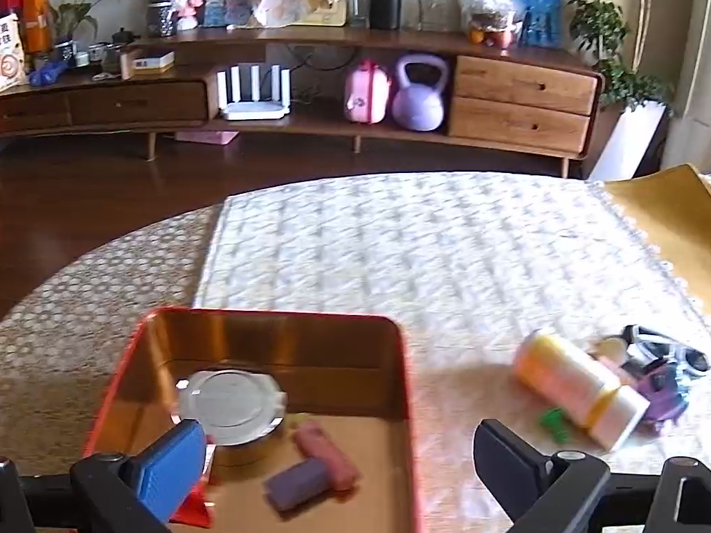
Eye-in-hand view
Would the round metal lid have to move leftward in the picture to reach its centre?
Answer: No
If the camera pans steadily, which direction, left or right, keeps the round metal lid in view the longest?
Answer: Left
